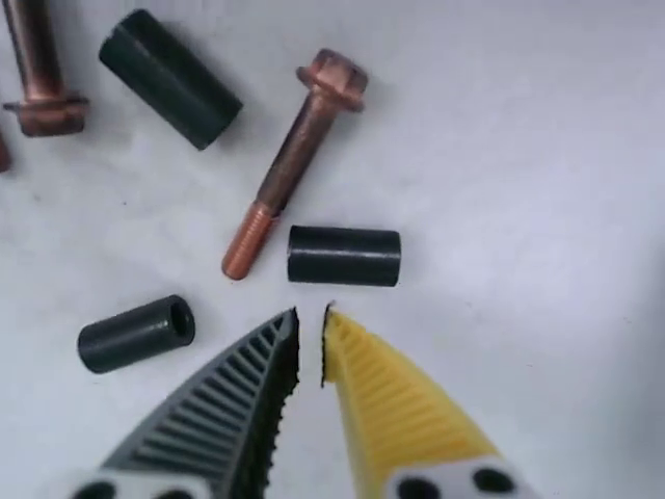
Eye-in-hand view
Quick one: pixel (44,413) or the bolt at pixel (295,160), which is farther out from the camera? Pixel (44,413)
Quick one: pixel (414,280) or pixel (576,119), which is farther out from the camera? Pixel (414,280)
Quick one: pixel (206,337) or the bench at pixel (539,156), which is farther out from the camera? Pixel (206,337)
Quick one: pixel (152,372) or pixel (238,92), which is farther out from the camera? Pixel (152,372)
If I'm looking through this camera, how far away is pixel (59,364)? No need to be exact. 19 cm
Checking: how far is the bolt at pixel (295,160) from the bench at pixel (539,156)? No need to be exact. 8 cm
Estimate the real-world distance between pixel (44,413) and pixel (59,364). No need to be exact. 3 cm
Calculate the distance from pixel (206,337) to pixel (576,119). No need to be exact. 15 cm
